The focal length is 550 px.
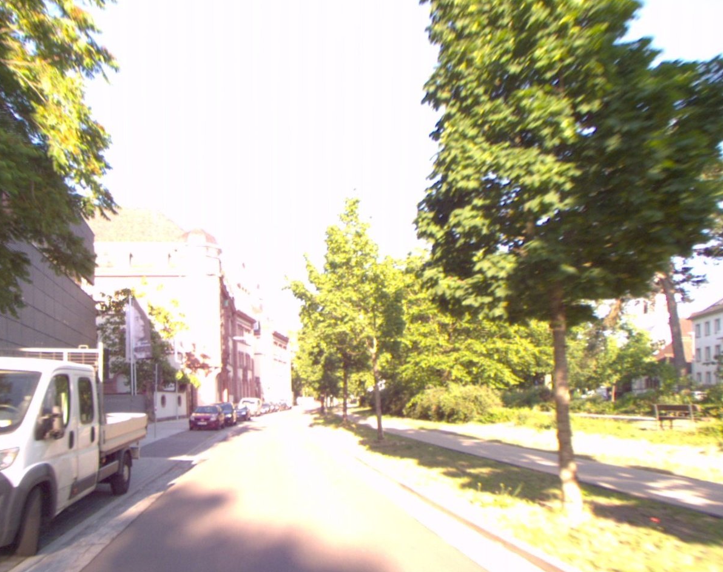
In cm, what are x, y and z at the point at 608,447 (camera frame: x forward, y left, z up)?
(1529, -629, -428)

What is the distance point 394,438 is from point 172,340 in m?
40.1

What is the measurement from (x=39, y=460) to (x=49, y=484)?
414 mm

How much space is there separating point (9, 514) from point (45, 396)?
1.60 meters

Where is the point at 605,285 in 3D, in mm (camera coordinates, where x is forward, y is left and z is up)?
(6608, -2510, -67)

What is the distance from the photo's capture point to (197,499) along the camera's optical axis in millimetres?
8727

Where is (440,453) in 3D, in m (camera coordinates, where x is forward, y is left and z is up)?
(15.83, -2.17, -4.79)

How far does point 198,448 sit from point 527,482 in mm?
12033

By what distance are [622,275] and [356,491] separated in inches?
217

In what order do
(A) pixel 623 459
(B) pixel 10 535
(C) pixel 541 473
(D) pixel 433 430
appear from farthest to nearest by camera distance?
1. (D) pixel 433 430
2. (A) pixel 623 459
3. (C) pixel 541 473
4. (B) pixel 10 535

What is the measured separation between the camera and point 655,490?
9564mm

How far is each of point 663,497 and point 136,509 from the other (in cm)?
824

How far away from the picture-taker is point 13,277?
10.8 m

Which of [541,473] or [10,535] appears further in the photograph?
[541,473]

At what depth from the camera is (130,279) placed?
5548 centimetres

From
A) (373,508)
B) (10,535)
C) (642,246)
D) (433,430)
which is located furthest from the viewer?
(433,430)

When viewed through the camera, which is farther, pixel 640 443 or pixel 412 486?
pixel 640 443

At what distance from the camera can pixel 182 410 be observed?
46.1 metres

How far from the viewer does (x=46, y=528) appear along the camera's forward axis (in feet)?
17.1

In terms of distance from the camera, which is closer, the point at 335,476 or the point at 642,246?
the point at 642,246

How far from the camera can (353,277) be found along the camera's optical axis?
56.3 ft

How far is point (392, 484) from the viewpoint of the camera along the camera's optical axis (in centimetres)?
1058

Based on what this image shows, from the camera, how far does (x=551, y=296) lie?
6.47m
